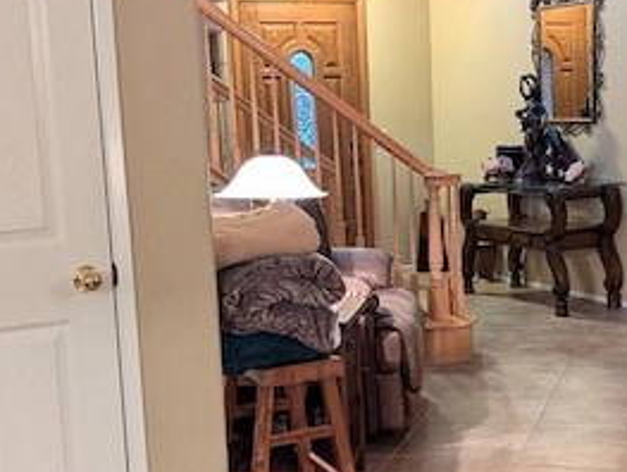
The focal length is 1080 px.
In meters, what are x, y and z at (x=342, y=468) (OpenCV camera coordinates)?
(0.08, 0.62, 2.87)

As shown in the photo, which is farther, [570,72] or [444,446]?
[570,72]

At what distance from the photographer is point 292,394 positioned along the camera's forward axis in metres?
2.95

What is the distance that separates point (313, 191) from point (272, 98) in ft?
8.95

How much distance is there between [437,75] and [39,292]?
594 cm

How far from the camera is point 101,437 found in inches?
99.6

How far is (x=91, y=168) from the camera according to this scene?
8.06 feet

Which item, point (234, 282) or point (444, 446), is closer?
point (234, 282)

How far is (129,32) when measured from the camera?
8.10ft

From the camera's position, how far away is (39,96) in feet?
7.86

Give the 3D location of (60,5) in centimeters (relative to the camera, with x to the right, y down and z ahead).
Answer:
(-55, -50, 240)

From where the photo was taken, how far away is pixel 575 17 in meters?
6.45

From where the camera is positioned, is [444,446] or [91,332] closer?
[91,332]

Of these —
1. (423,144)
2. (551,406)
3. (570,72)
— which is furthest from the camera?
(423,144)

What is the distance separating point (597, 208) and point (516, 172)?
549mm

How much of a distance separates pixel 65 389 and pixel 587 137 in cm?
467

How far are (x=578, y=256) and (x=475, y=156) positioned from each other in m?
1.33

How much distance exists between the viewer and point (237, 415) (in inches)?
129

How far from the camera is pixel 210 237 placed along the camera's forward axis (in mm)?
2618

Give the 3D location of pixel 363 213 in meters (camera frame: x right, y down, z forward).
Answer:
(0.29, -0.13, 6.10)

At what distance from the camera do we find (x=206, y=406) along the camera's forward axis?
2638mm

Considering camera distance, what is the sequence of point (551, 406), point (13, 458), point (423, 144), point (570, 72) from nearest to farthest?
point (13, 458) < point (551, 406) < point (570, 72) < point (423, 144)

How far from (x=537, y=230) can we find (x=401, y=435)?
2.52 m
